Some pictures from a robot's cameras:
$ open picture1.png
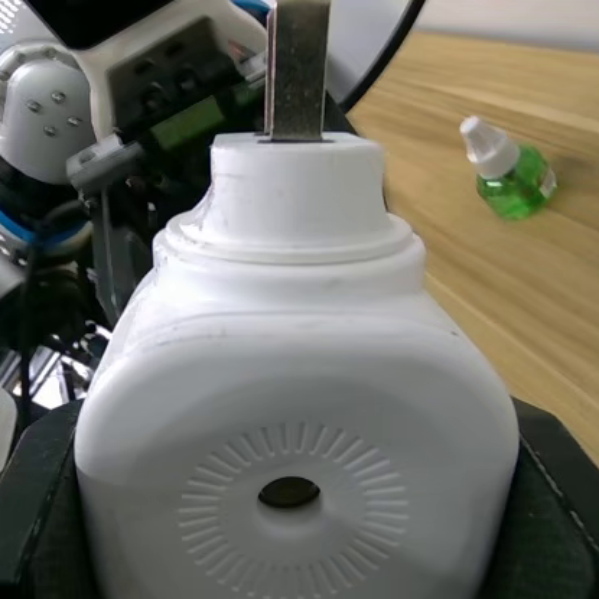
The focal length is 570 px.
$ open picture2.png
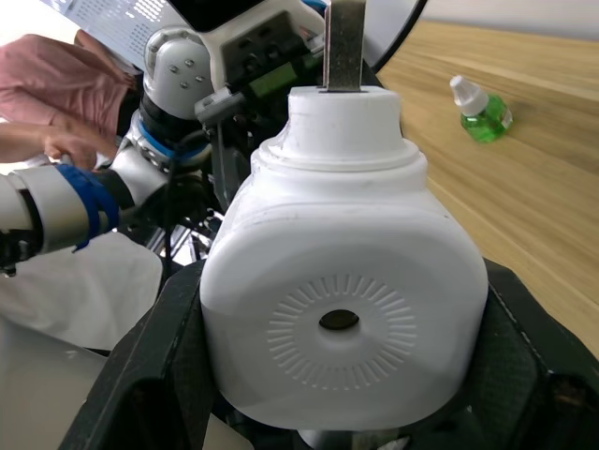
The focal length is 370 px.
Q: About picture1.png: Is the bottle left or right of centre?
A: Right.
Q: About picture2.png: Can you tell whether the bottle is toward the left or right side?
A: Right.
